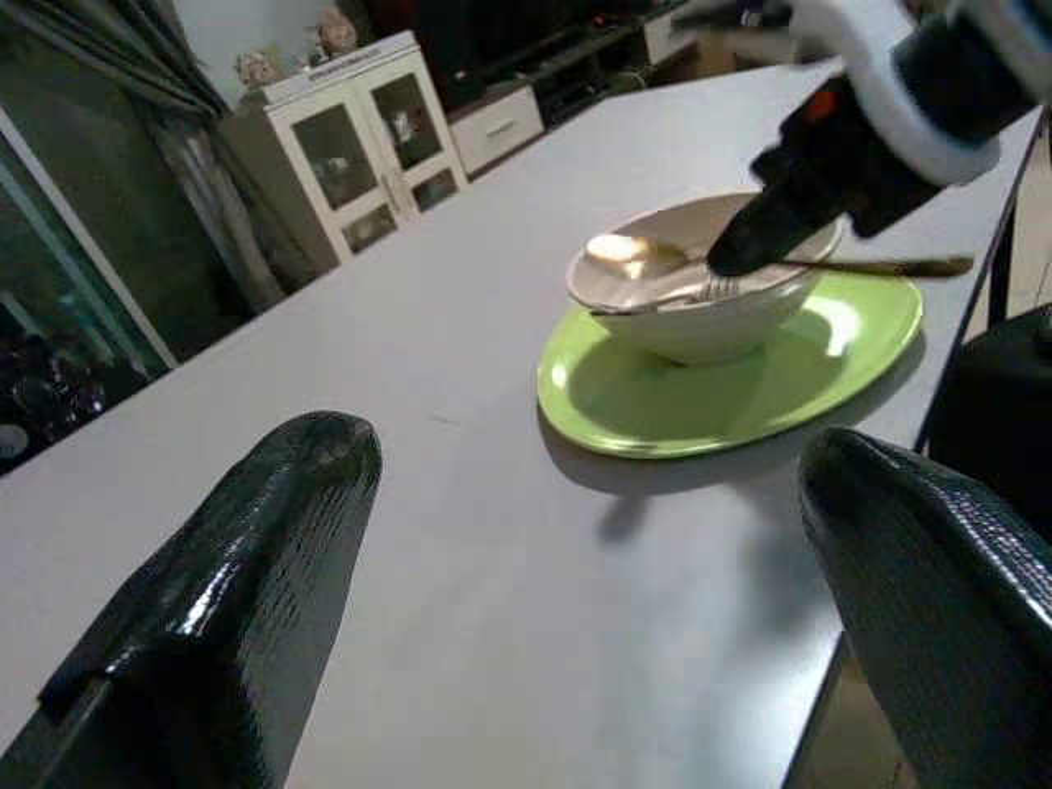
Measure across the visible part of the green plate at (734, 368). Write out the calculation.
Real size ≈ 19.6 cm
Edges: (540, 394), (908, 345)
Size in the image = √((908 − 540)² + (394 − 345)²) = 371 px
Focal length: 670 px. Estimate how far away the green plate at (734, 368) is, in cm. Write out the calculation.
Distance = focal length × real size ÷ size in the image = 670 × 19.6 ÷ 371 = 35.4 cm
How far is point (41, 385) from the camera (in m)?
0.83
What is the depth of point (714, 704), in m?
0.22
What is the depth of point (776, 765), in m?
0.20
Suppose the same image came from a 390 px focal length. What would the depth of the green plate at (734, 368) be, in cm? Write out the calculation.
Distance = focal length × real size ÷ size in the image = 390 × 19.6 ÷ 371 = 20.6 cm
